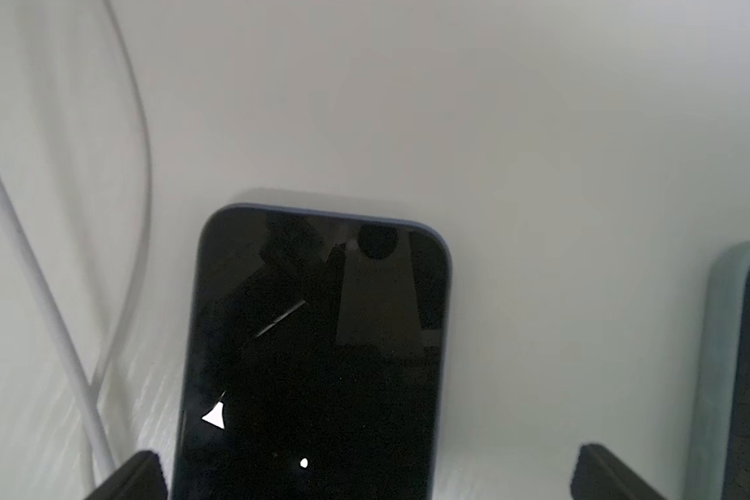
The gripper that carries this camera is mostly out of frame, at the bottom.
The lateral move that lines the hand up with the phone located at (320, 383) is 13 mm left.
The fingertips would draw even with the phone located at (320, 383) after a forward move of 30 mm.
